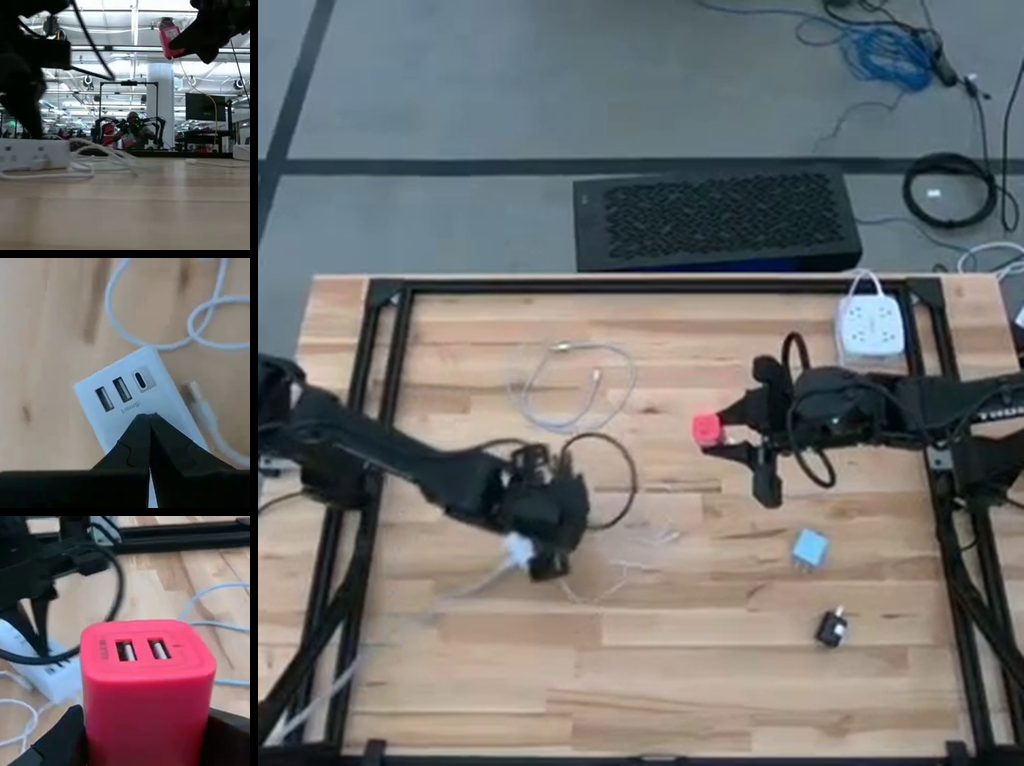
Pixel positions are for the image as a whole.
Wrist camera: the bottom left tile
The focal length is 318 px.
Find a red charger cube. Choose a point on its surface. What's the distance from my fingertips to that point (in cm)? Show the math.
Where the fingertips would meet: at (129, 718), depth ~ 10.9 cm
Red charger cube: at (146, 699), depth ~ 7.6 cm
Ahead = object depth - fingertip depth = 7.6 - 10.9 = -3.3 cm
Right of the fingertips ~ 0.1 cm
Down from the fingertips ~ -1.0 cm
Total distance = sqrt(ahead**2 + right**2 + down**2) = sqrt((-3.3)**2 + 0.1**2 + (-1.0)**2) = 3.4 cm
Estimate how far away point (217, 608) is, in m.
0.473
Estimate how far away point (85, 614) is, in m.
0.472
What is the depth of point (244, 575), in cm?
53.4
